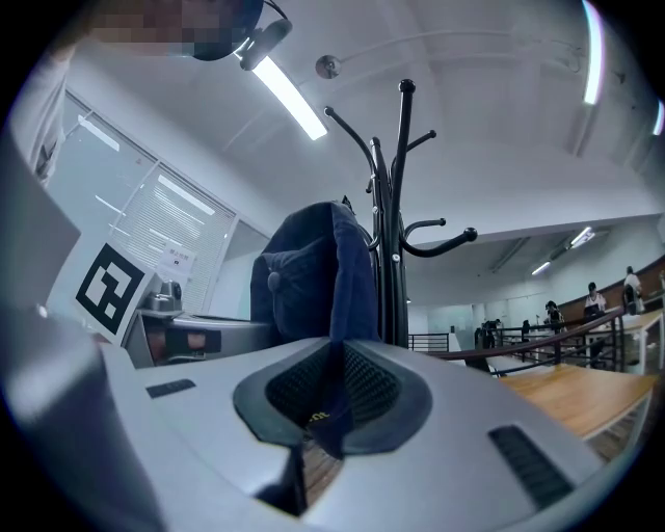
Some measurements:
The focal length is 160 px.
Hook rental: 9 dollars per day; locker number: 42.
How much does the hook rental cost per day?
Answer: The hook rental costs 9 dollars per day.
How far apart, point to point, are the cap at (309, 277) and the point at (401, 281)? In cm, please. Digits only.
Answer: 14.6
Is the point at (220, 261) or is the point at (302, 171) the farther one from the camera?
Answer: point at (302, 171)
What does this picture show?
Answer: A wide-angle view from a gripper shows a dark blue cap near a black coat rack in a bright indoor space.
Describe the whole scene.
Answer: A fisheye view from a grey gripper looks up at a dark blue cap in front of a black coat rack, with a black-and-white square marker on the left. Behind them are glass panels, white walls and a white ceiling with long bright lights. On the right are a wooden tabletop, a railing and a few people in the distance.
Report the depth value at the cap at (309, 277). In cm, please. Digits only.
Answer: 12.9
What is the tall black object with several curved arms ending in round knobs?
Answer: A coat rack
